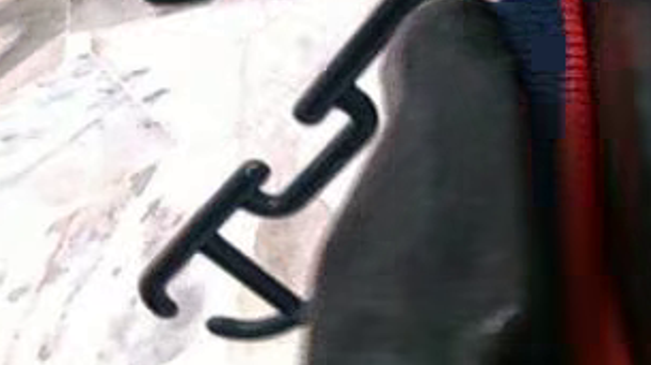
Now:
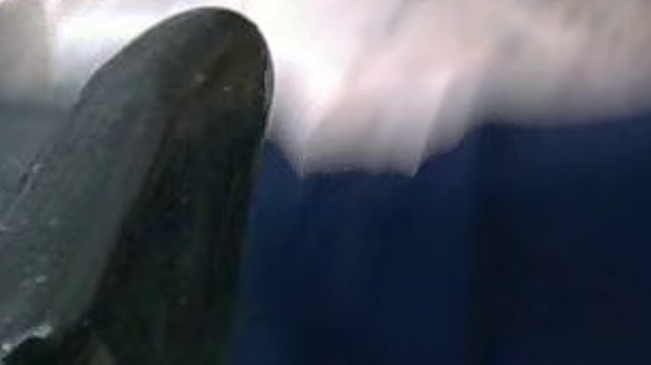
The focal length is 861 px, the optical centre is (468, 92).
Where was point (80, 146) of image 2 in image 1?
on the gripper
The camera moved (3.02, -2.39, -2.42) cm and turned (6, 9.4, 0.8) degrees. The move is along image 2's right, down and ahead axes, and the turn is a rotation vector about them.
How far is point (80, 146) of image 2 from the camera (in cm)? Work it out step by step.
Match in image 1: it moves with the camera, so can't triangulate
Depth ≈ 6.7 cm
